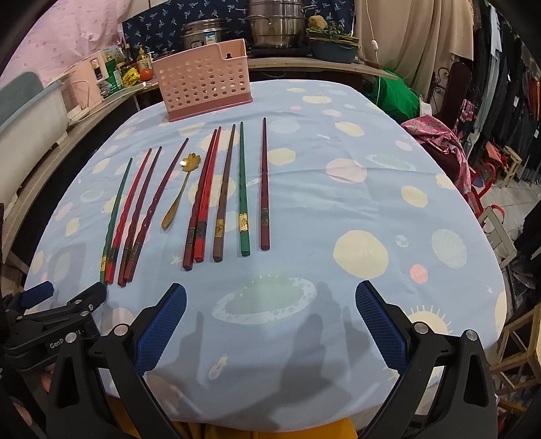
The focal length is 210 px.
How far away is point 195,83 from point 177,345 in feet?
1.37

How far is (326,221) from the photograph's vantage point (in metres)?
0.18

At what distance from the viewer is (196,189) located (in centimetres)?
22.0

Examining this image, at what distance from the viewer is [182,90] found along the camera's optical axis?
1.048ft

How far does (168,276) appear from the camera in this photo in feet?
0.52

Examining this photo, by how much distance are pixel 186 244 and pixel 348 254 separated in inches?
5.33

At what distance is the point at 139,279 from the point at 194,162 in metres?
0.16

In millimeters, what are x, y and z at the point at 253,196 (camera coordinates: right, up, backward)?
(-19, 30, -206)

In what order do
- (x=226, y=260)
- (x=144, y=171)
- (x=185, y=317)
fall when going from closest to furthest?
1. (x=185, y=317)
2. (x=226, y=260)
3. (x=144, y=171)

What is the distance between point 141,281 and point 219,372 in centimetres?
10.3

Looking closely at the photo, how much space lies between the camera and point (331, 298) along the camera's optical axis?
0.459 feet

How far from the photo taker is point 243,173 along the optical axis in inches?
8.83

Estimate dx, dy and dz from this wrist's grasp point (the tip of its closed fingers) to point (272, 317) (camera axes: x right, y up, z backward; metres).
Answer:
(-0.001, -0.026, -0.006)

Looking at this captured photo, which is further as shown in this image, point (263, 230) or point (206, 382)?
point (263, 230)

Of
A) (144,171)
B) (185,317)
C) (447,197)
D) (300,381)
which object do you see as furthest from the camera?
(144,171)

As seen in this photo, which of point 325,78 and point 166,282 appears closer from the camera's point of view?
point 166,282

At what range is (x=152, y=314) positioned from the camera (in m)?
0.08

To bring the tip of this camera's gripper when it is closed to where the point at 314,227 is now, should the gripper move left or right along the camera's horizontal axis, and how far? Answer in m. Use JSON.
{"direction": "right", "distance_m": 0.036}

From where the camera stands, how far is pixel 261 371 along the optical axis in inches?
4.42

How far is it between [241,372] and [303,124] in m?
0.32

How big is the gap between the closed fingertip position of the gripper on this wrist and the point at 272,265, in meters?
0.03

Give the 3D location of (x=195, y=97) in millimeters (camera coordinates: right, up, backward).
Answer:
(-152, 258, -339)

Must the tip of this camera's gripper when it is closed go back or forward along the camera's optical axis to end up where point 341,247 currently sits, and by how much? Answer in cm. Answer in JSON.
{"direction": "forward", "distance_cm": 3.6}

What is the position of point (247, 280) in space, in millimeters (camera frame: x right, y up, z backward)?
(-18, -40, -154)

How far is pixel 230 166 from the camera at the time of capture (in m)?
0.24

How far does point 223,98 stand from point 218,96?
0.035 feet
